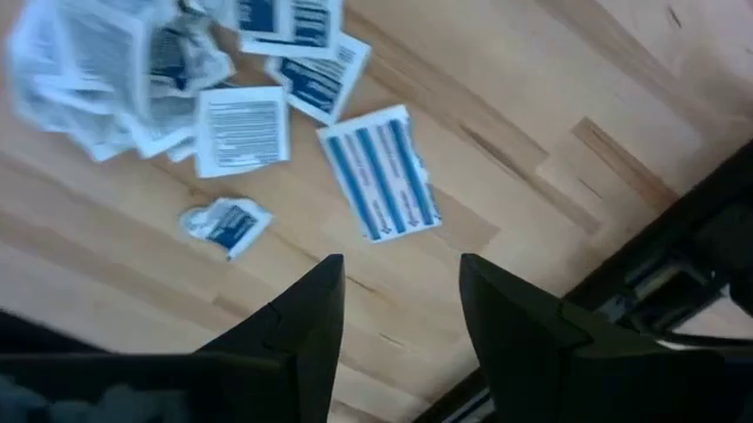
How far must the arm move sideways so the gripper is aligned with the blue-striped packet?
Left by 0.8 centimetres.
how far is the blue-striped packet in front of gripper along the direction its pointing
14.1 centimetres.
